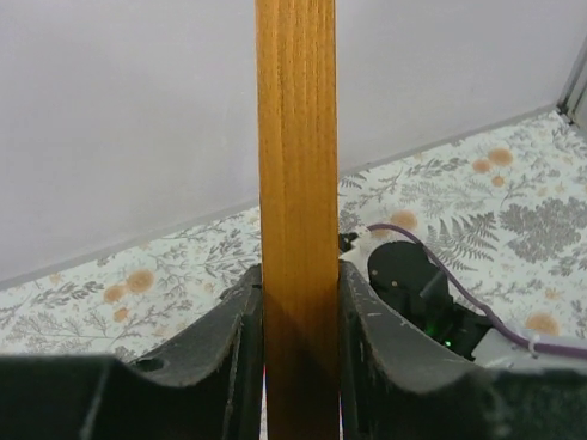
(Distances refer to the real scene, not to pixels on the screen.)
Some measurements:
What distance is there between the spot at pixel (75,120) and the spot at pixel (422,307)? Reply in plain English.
The spot at pixel (75,120) and the spot at pixel (422,307) sit about 18.2 inches from each other.

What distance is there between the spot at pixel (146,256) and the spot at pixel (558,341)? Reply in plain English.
The spot at pixel (146,256) and the spot at pixel (558,341) sit about 22.5 inches from each other.

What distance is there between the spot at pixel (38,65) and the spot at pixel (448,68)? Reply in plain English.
The spot at pixel (38,65) and the spot at pixel (448,68) sit about 21.8 inches from each other.

